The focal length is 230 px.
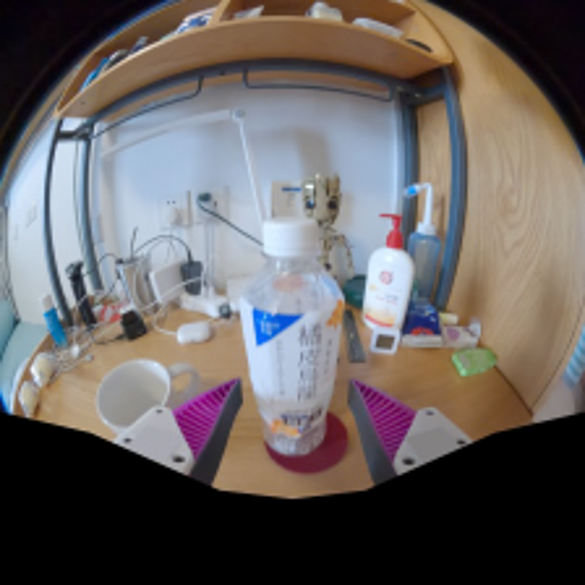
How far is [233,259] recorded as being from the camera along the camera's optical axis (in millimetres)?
517

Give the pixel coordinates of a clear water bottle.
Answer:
(291, 340)

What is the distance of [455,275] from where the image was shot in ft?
1.196

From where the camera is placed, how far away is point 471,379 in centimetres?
23.8

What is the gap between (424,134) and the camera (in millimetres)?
366

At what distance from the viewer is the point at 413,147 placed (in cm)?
40.0

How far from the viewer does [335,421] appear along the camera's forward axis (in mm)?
218

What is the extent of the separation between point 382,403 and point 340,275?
0.443m

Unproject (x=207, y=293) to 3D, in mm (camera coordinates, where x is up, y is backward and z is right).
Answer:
(-5, -427, -170)

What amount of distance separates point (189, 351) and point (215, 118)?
1.379 ft

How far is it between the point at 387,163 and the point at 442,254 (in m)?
0.268

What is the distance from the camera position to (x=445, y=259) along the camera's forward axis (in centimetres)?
36.0

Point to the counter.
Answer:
[223, 466]

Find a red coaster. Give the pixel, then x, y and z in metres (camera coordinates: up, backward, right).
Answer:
(325, 455), at (-0.164, -0.181, 0.031)

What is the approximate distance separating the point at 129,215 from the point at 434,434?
651 mm

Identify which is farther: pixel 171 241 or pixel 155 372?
pixel 171 241

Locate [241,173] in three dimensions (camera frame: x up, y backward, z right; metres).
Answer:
(0.256, -0.442, -0.114)

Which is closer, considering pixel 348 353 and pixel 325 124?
pixel 348 353

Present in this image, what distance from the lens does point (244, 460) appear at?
0.176 m

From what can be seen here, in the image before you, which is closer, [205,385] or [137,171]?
[205,385]
